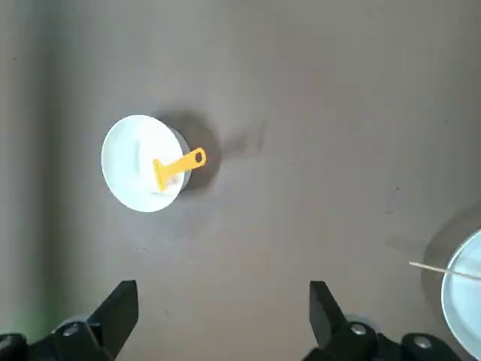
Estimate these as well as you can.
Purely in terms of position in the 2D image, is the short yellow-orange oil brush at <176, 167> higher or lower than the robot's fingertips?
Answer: higher
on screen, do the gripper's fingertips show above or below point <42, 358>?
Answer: above
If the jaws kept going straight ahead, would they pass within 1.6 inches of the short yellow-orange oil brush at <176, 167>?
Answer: no
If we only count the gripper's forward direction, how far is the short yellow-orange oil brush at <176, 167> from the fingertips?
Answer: 190 millimeters
